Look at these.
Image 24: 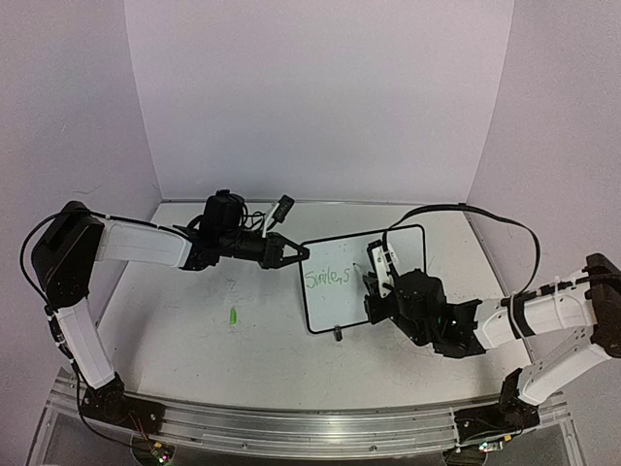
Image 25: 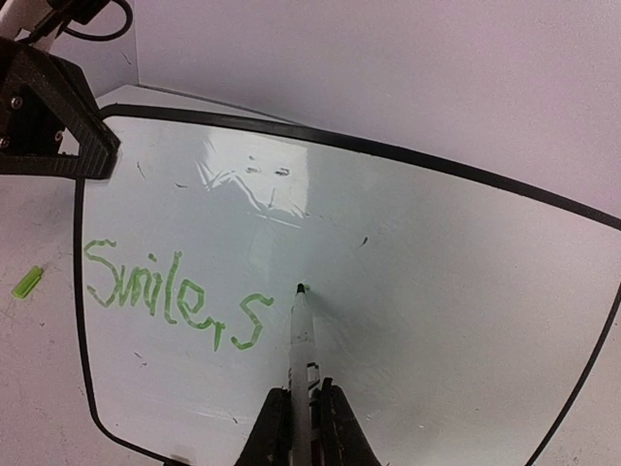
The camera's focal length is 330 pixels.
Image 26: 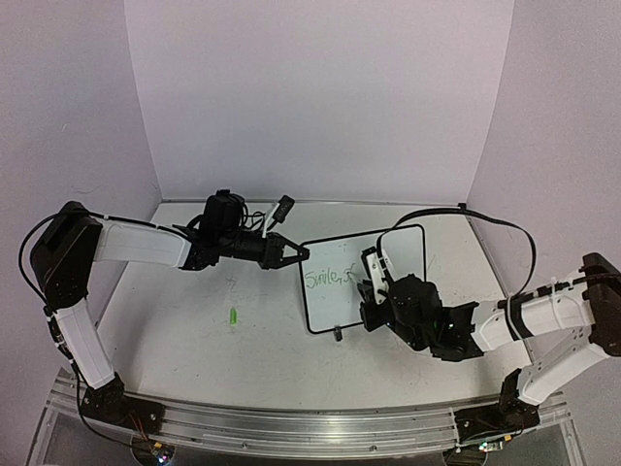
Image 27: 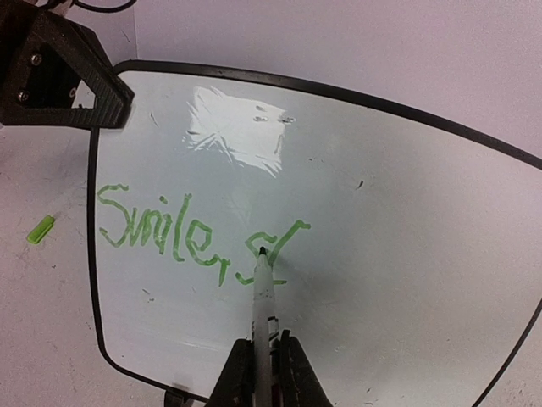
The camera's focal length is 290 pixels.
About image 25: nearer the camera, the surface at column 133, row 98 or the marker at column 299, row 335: The marker at column 299, row 335.
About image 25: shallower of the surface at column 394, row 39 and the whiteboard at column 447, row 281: The whiteboard at column 447, row 281.
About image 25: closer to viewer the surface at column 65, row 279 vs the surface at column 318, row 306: The surface at column 318, row 306.
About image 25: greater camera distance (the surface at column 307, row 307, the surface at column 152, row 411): The surface at column 152, row 411.
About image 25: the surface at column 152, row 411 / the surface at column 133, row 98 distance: 0.70 m.
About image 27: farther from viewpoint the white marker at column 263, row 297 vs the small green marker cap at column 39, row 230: The small green marker cap.
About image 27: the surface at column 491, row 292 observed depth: 0.13 m.
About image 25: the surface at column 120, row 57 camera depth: 0.67 m.
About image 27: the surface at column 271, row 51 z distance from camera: 0.58 m.
